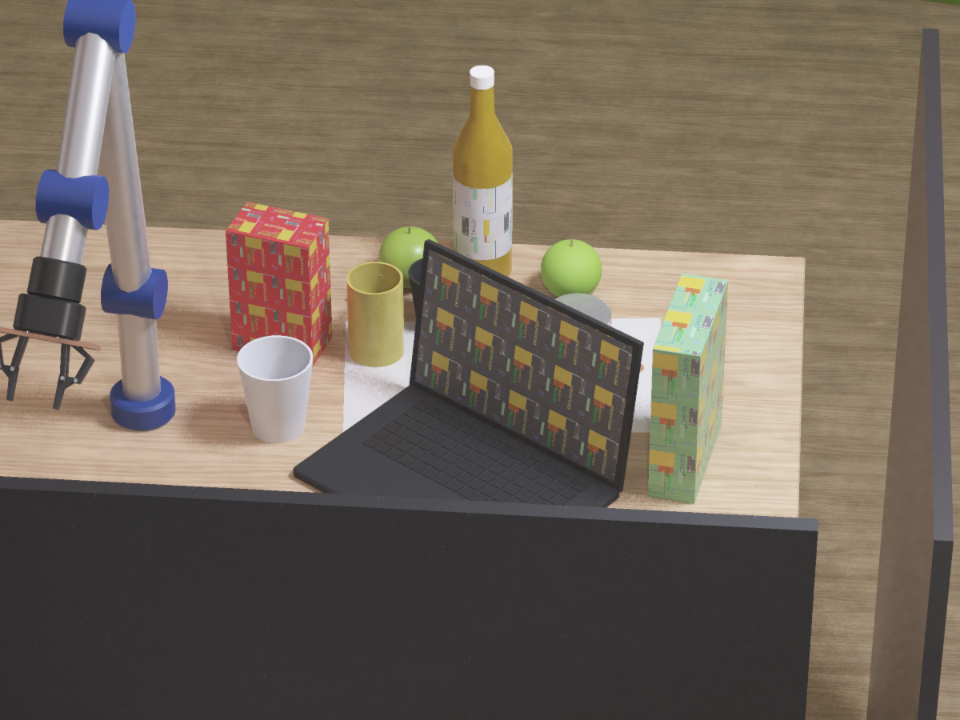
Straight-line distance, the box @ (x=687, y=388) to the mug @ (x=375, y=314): 0.47 metres.
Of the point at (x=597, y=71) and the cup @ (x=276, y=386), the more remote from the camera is the point at (x=597, y=71).
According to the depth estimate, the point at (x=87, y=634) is 3.84 metres from the camera.
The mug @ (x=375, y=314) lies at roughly 4.43 metres from the camera.
